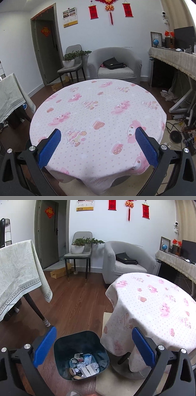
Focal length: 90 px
Of the spot at 147,323 and the brown wooden floor at 73,302, the camera is farther from the brown wooden floor at 73,302.
Between the spot at 128,311 and the spot at 69,242, the greater distance from the camera belongs to the spot at 69,242.
Ranking the spot at 94,377 and the spot at 141,372 by depth, the farther comes out as the spot at 94,377.
Along the camera's viewing axis, the spot at 167,328 is nineteen centimetres out.
Seen from the camera, the spot at 59,270 lies at a depth of one hundred seventy centimetres.
Measured point to point, the brown wooden floor at 73,302 and the spot at 59,270 are one hundred centimetres apart.
